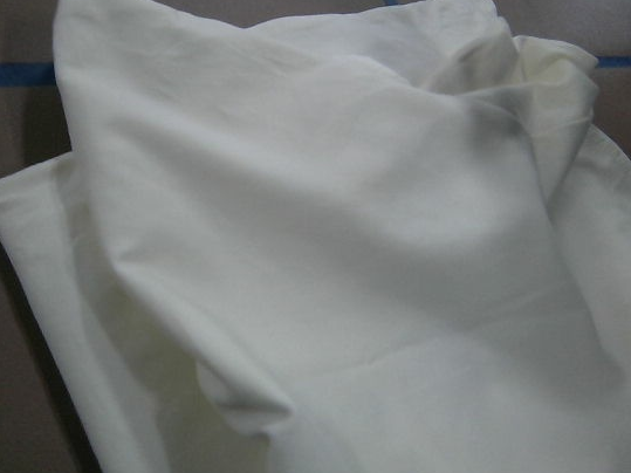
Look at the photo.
lens-to-surface at (611, 170) distance - 0.350 m
lens-to-surface at (427, 9) distance - 0.326 m
lens-to-surface at (302, 205) distance - 0.210 m
lens-to-surface at (43, 427) distance - 0.155 m
